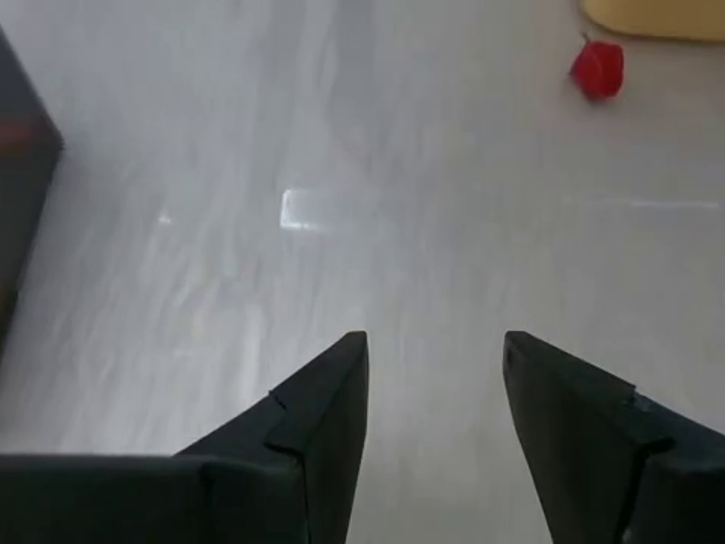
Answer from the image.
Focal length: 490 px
> Need depth of point (411, 83) from the camera. (Unit: centimeters) No need to be exact.
approx. 30 cm
> Which is further off, point (163, 387) or point (408, 221)?
point (408, 221)
> How far is point (692, 103) from where the picture was taken, in centimeters? No need to be exact.
approx. 30 cm
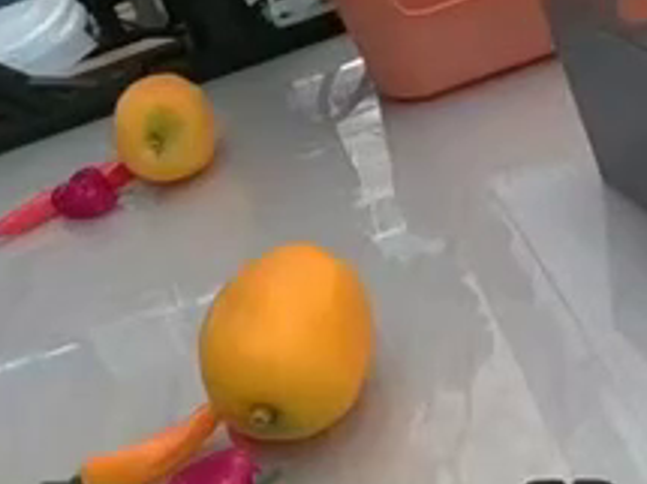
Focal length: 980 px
> Need depth of point (443, 79) from the camera. (Unit: centimeters) No need to be exact.
approx. 55 cm
> Which is further off, point (410, 242) or point (272, 299)?
point (410, 242)
> How far is point (464, 383) from where the picture was taken, in centimeters? No need to be exact.
approx. 33 cm
